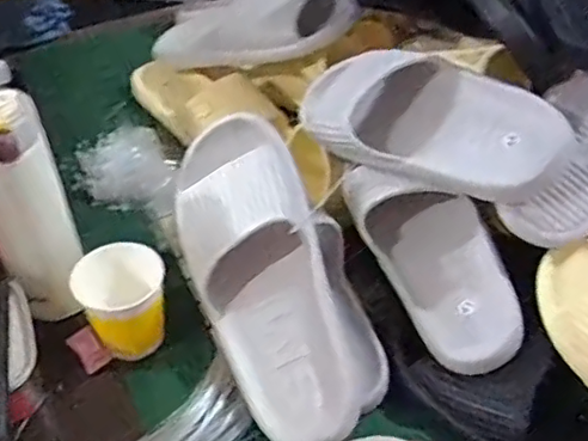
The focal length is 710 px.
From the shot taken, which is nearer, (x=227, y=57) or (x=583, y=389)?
(x=583, y=389)

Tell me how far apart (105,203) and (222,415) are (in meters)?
0.286

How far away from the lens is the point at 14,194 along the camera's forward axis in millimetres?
545

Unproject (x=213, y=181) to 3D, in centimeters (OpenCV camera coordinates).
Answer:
(-6.6, -3.2, 59.0)

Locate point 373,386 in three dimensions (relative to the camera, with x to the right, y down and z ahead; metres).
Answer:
(0.063, 0.131, 0.553)

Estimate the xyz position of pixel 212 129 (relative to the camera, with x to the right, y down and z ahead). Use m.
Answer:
(-0.071, -0.078, 0.620)

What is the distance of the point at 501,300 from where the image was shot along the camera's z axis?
550 millimetres

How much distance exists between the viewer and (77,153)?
0.778 metres

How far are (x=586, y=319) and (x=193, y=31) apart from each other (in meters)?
0.565

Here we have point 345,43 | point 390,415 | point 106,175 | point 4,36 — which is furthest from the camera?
point 4,36

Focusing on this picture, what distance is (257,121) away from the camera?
0.602 m

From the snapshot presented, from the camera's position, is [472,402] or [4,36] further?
[4,36]

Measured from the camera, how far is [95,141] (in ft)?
2.566

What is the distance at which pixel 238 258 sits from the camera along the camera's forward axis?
55.7 centimetres

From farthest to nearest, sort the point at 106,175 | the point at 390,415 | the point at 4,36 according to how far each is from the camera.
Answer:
the point at 4,36, the point at 106,175, the point at 390,415

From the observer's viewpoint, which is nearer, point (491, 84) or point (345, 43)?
point (491, 84)

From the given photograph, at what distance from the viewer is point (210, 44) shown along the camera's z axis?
0.845 meters

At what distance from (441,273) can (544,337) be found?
0.331ft

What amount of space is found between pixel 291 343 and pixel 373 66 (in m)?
0.250

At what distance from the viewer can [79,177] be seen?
763 millimetres

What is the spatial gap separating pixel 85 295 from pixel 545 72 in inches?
16.06

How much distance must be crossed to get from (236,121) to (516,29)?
0.238m

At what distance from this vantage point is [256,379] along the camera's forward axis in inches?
21.89
